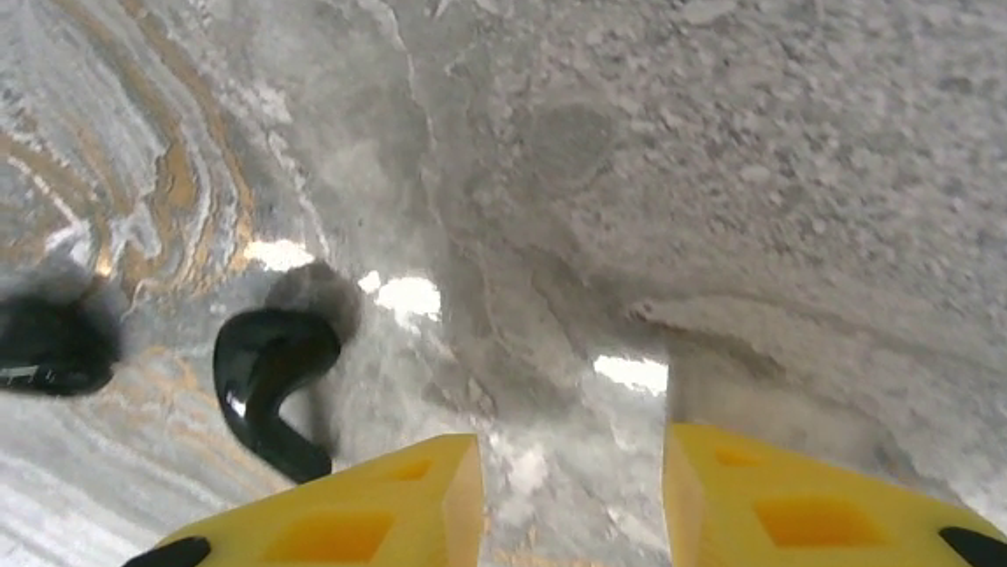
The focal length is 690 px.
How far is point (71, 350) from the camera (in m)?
0.103
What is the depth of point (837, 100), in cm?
8.0
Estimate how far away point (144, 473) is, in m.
0.119
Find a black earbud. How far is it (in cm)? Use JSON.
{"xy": [271, 350], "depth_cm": 9.6}
